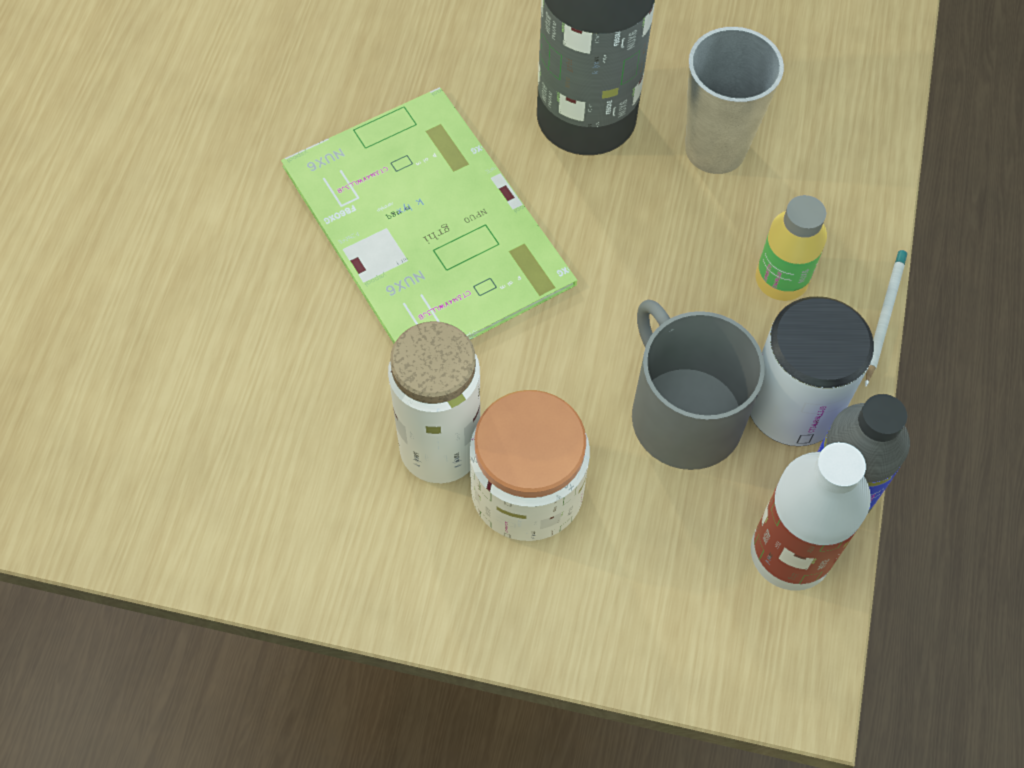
How much greater is the camera distance to the pen seen at x=886, y=311 than to the jar seen at x=435, y=399 in centimeters? Number only. 19.3
Say which is nearer to the lens: point x=910, y=659 or the can seen at x=811, y=369. can seen at x=811, y=369
How far away does the bottle seen at x=811, y=517 sit from the point where this was shot in centimeters? Number only. 90.0
